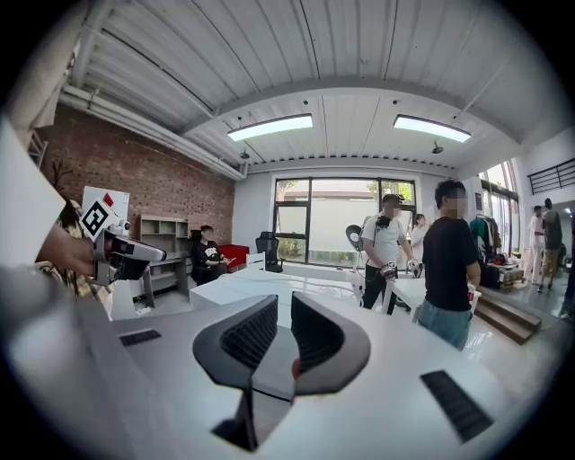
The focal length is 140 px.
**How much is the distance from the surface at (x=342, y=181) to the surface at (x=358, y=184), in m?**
roughly 0.403 meters

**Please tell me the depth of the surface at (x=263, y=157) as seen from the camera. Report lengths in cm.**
roughly 306.7 centimeters

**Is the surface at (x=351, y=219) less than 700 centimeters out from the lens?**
yes

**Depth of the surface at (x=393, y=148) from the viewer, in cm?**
roughly 201.3 centimeters

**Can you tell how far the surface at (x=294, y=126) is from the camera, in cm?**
roughly 148.2 centimeters

